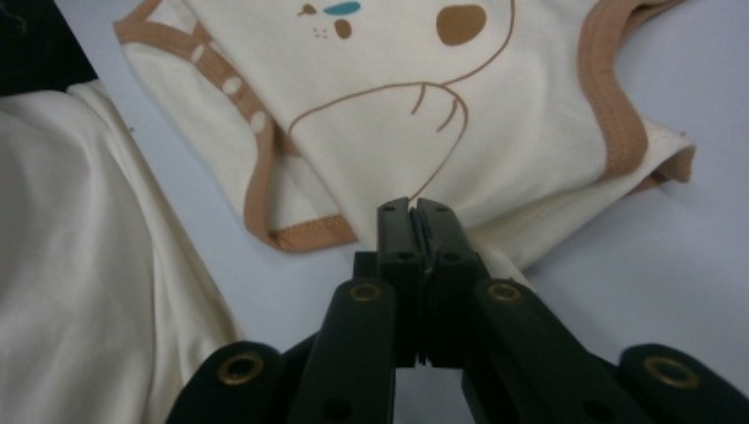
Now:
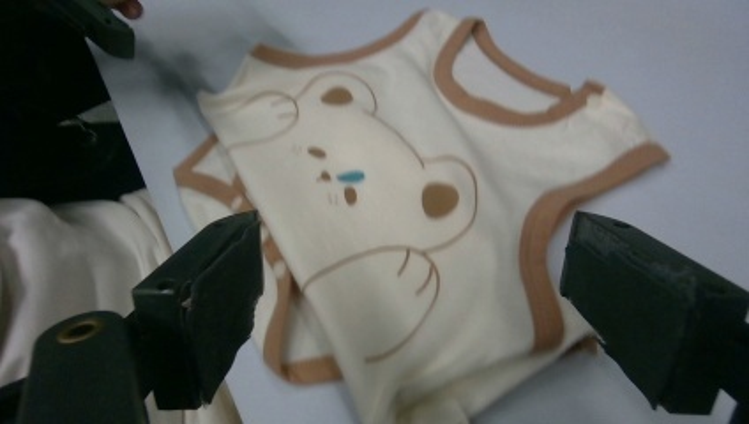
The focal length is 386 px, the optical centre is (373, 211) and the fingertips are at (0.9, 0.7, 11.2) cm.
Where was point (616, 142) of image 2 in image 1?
out of view
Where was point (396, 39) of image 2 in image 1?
out of view
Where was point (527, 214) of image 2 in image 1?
[587, 15]
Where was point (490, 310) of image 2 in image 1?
[541, 134]
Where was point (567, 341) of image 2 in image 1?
[650, 163]
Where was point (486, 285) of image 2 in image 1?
[533, 108]
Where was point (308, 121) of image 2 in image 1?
out of view
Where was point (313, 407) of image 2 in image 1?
[314, 276]
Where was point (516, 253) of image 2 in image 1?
[574, 63]
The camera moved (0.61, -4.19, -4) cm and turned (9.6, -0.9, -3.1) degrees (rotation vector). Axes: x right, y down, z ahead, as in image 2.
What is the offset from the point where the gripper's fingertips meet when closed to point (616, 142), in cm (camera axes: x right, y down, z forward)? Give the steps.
In image 1: out of view, so can't triangulate
Estimated depth ≈ 21.5 cm
Right of the camera ≈ 13.7 cm
Down from the camera ≈ -3.9 cm
Offset = (right, down, depth) - fingertips = (13.7, -3.9, 21.5) - (0.9, 0.7, 11.2) = (12.8, -4.6, 10.3) cm
Is that point where the fingertips would close? no
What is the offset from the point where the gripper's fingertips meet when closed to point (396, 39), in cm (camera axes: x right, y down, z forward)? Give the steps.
In image 1: out of view, so can't triangulate
Estimated depth ≈ 30.9 cm
Right of the camera = (x - centre x) × depth / focal length = (396 - 373) × 30.9 / 386 = 1.8 cm
Down from the camera = (y - centre y) × depth / focal length = (39 - 211) × 30.9 / 386 = -13.8 cm
Offset = (right, down, depth) - fingertips = (1.8, -13.8, 30.9) - (0.9, 0.7, 11.2) = (0.9, -14.5, 19.7) cm
Is that point where the fingertips would close? no
